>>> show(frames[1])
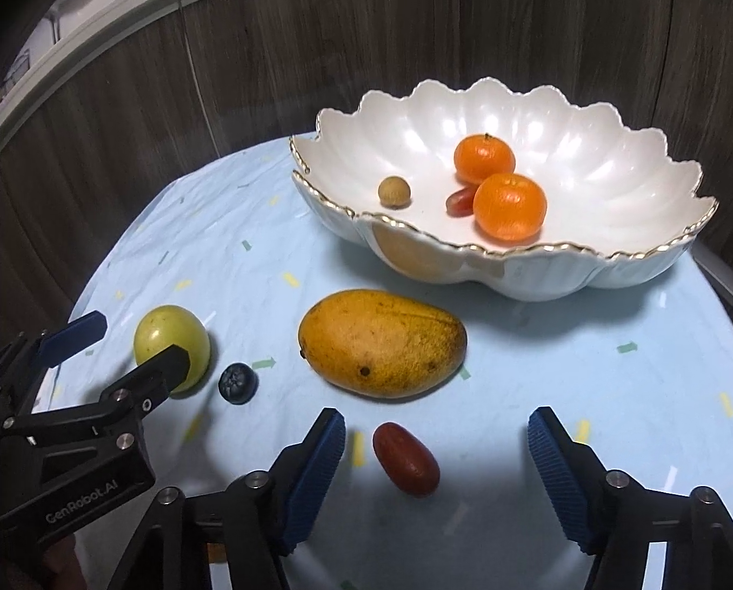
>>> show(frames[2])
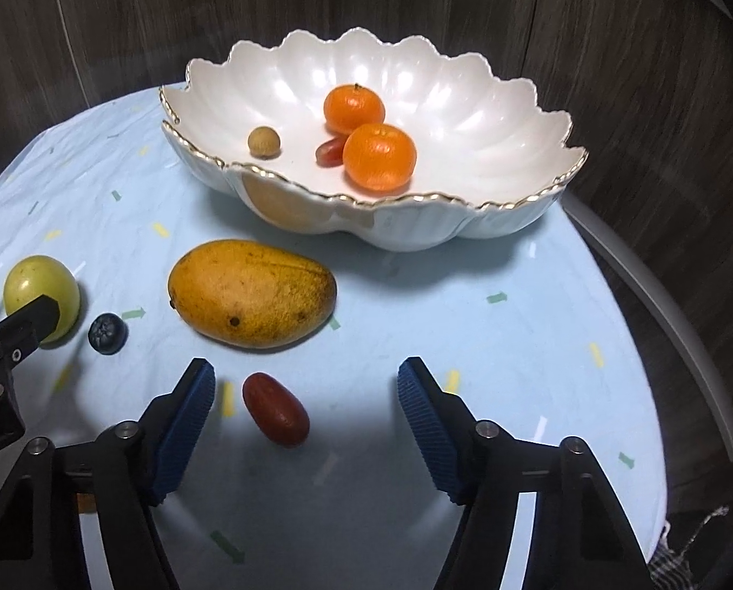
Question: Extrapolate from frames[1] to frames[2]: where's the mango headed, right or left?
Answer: left

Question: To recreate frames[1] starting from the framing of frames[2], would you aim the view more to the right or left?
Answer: left

